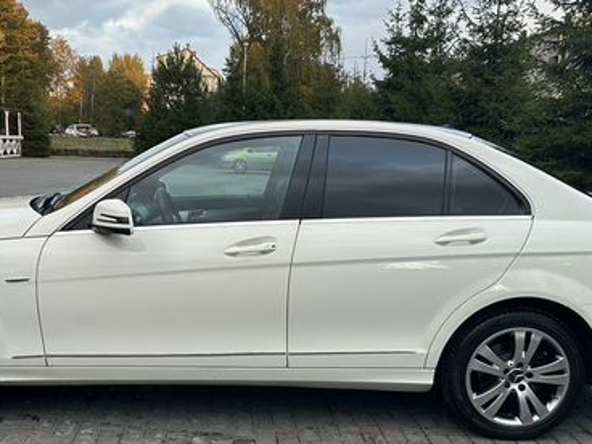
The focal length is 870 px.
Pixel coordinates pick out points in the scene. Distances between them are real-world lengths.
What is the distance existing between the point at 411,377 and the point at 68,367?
1.89m

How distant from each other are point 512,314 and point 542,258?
1.13ft

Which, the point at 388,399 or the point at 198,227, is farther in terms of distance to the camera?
the point at 388,399

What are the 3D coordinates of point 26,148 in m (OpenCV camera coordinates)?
(-16.04, -4.33, 51.76)

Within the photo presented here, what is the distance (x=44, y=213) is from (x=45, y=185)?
69.5ft

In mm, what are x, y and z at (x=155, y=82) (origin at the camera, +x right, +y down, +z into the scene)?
(-3862, -3779, 24110)

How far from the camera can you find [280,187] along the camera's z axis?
191 inches

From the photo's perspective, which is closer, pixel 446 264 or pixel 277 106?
pixel 446 264

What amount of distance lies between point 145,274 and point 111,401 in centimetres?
110

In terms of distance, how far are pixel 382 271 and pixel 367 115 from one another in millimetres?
16005

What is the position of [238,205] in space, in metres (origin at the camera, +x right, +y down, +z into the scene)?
(-0.32, -0.09, 4.88)

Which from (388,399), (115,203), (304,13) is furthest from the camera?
(304,13)

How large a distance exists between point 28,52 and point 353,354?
62021 millimetres

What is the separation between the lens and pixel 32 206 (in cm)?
512

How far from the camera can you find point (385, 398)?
5572mm

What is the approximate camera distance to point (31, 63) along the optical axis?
62.3 m

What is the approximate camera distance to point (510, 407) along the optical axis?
482 centimetres

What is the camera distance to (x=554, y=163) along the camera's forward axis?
12897 millimetres

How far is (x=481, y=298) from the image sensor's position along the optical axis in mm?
4732

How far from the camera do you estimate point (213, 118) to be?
79.0 ft

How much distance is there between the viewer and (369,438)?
4781 millimetres

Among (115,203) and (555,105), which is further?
(555,105)

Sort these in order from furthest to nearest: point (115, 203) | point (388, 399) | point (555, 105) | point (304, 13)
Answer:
point (304, 13) → point (555, 105) → point (388, 399) → point (115, 203)
